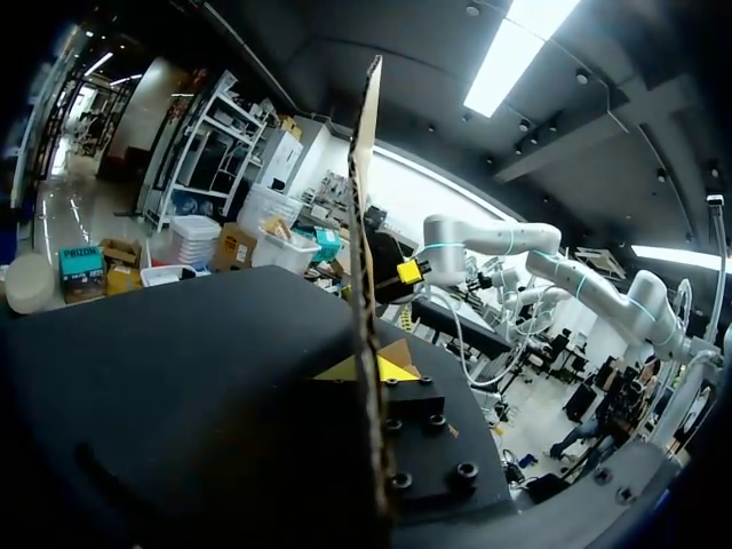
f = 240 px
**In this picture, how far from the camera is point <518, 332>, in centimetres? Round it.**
162 centimetres

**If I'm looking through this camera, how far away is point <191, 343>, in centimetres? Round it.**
26 centimetres

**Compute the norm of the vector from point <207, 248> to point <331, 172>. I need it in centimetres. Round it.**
394 centimetres

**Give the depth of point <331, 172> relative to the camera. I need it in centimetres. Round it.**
498 centimetres

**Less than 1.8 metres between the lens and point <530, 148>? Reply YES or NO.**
NO

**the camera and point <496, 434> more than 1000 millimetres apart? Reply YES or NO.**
YES

